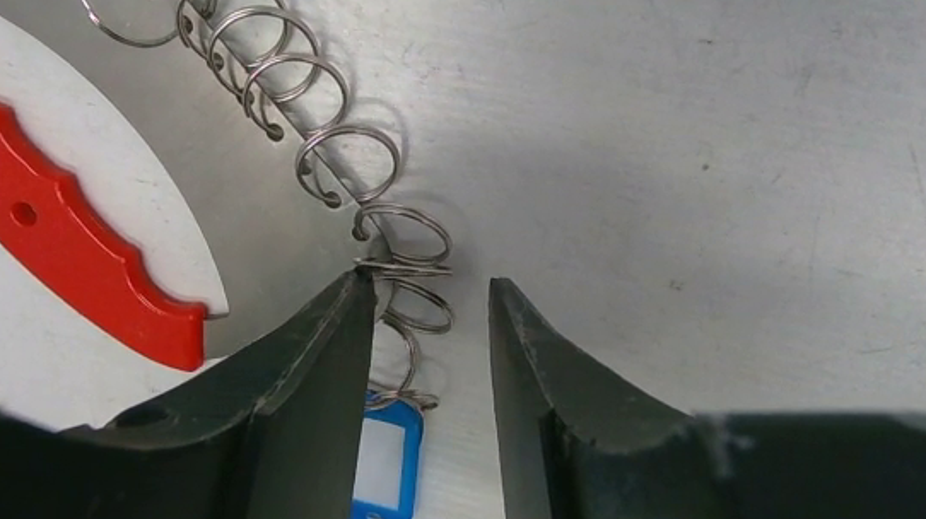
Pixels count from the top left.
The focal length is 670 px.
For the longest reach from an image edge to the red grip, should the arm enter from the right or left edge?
right
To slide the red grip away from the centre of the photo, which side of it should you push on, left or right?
right
